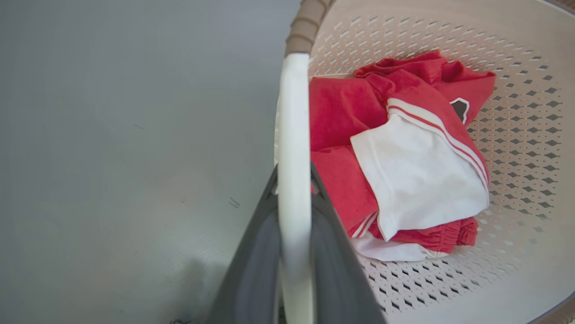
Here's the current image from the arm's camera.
point (342, 154) camera depth (cm) ... 16.9
depth at point (48, 37) (cm) ... 26.1
point (398, 199) distance to camera (cm) ... 17.8
point (522, 121) distance from lens (cm) ... 20.0
range to point (521, 114) (cm) ... 20.0
Distance (point (416, 223), point (522, 121)) (cm) ... 14.9
Distance (point (521, 114), point (342, 154)) (cm) ... 19.2
